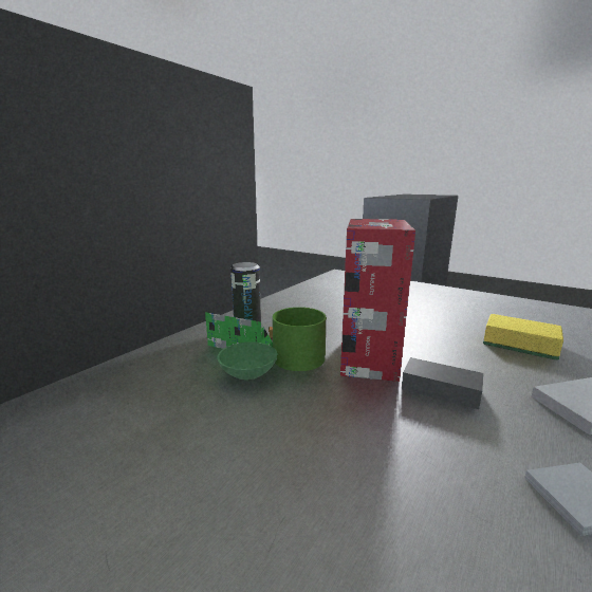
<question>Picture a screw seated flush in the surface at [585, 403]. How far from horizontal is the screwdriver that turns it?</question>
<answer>90°.</answer>
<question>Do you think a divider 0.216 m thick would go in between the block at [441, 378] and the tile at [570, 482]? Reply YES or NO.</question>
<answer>NO.</answer>
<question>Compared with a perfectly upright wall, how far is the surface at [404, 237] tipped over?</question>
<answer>0°.</answer>
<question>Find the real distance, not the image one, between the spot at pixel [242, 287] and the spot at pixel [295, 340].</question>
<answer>0.167 m.</answer>
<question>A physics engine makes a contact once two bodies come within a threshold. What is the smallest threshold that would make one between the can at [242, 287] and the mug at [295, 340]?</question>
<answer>0.050 m.</answer>
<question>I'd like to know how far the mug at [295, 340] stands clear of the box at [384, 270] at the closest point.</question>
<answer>0.028 m.</answer>
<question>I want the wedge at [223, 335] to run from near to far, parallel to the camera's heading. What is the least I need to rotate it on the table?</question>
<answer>66°.</answer>
